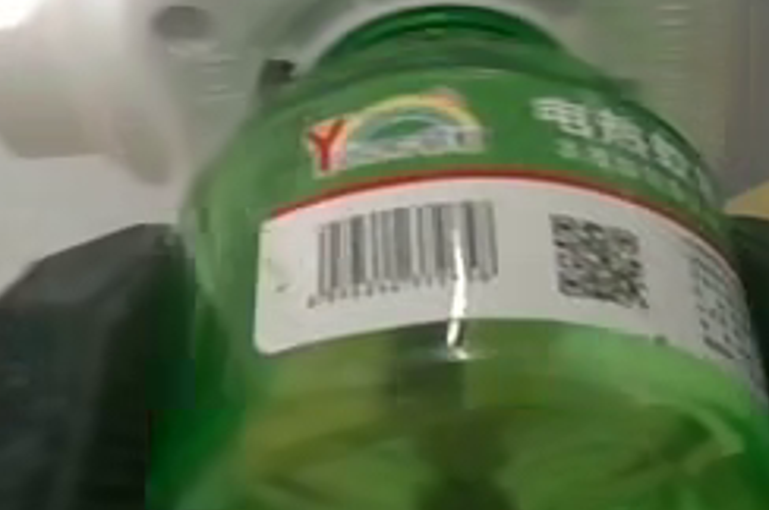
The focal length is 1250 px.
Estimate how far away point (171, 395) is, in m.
0.075
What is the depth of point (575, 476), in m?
0.077
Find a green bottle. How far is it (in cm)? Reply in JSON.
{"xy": [468, 417], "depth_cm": 7.5}
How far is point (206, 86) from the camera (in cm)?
10.1
